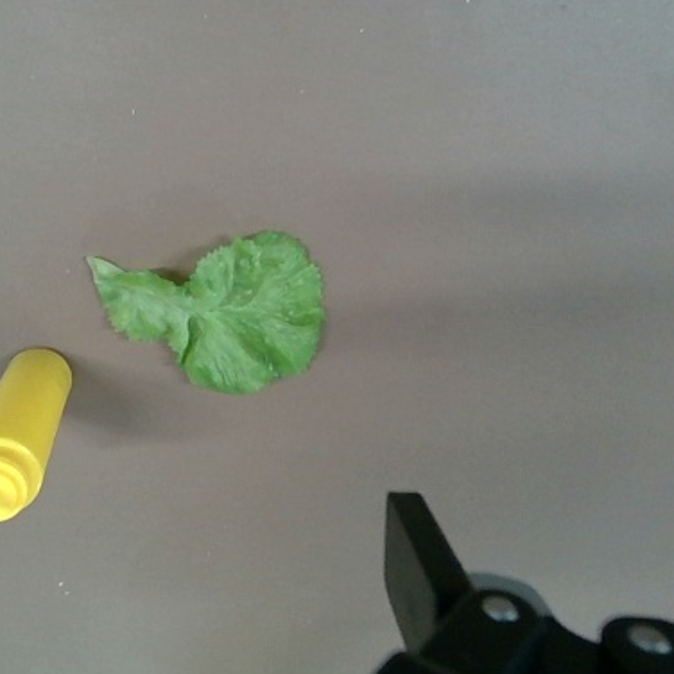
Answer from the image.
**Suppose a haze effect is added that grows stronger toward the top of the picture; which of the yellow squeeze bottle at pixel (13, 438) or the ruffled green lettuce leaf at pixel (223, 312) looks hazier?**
the ruffled green lettuce leaf

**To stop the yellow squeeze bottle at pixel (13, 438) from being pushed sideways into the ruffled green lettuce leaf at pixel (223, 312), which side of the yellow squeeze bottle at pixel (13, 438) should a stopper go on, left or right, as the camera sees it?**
right

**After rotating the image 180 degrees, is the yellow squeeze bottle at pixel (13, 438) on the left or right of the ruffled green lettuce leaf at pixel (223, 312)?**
right

